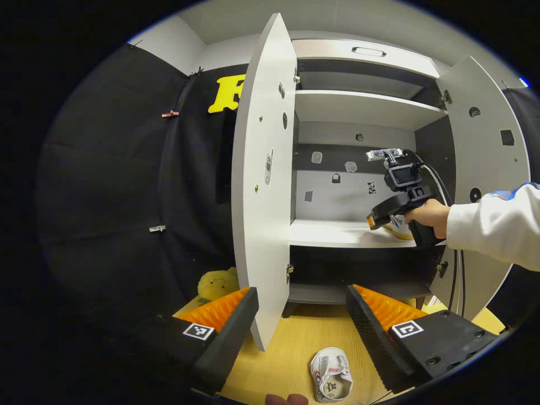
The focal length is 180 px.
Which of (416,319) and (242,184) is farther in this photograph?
(242,184)

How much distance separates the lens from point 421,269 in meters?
0.404

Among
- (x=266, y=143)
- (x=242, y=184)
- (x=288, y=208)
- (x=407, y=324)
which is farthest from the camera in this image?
(x=288, y=208)

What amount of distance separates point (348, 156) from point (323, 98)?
0.278 m

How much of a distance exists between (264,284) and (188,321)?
0.594ft

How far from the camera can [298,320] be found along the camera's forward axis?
0.444 metres

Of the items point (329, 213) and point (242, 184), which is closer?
point (242, 184)

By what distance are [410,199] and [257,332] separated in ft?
1.235

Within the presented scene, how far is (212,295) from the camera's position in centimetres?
56.0

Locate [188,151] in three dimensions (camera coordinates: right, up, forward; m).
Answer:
(-0.458, 0.313, 0.880)

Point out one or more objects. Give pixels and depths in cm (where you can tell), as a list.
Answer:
- white shoe (330, 376)
- white sleeve (508, 225)
- shoe cabinet (362, 107): 43.0 cm
- yellow plush toy (219, 283): 61.3 cm
- wooden floor (289, 349)

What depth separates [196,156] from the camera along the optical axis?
88.2cm

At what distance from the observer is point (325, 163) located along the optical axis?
635 mm

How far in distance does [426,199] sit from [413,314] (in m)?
0.291

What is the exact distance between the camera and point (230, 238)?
91.4 cm

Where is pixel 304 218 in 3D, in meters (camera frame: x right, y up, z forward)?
(0.132, -0.071, 0.681)

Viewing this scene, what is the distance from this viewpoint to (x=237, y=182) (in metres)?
0.181

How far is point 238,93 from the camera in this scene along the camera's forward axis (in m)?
0.837
